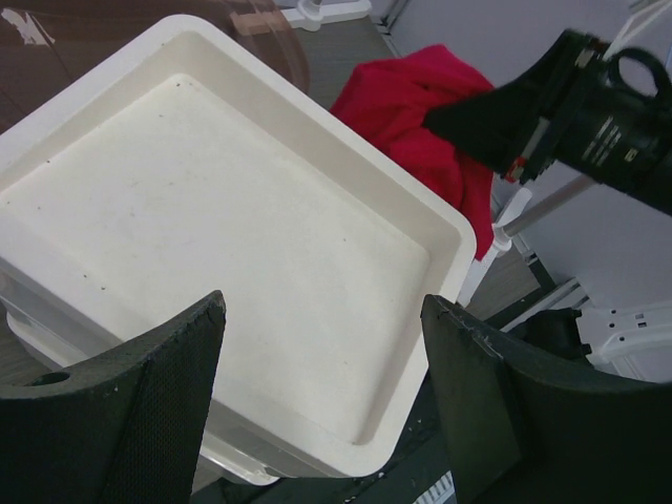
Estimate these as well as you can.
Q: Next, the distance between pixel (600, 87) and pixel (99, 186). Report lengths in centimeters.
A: Around 31.3 centimeters
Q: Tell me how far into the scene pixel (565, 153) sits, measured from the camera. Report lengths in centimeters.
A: Around 27.8 centimeters
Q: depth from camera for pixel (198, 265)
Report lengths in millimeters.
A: Around 246 millimeters
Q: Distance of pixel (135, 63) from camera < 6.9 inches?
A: No
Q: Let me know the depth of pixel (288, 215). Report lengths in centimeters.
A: Around 28.9 centimeters
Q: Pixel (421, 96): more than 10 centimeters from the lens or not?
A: Yes
